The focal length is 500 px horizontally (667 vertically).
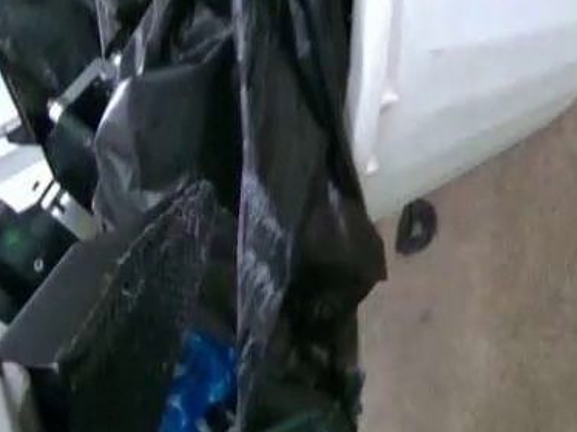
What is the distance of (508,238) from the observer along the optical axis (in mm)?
550

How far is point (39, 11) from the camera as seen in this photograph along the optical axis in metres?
0.717

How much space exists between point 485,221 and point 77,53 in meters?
0.562

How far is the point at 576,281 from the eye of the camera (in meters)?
0.478

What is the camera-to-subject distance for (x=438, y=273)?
60.8 centimetres

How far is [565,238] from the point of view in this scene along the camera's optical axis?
1.638ft

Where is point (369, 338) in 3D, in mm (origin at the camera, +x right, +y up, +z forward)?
(109, -122, 665)

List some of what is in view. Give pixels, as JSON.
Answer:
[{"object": "bag", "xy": [261, 97]}]

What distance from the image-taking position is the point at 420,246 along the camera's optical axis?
642 mm

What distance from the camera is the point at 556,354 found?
0.473 meters

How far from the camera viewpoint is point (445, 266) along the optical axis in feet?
1.982

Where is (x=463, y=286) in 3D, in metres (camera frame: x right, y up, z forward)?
(0.208, -0.063, 0.576)
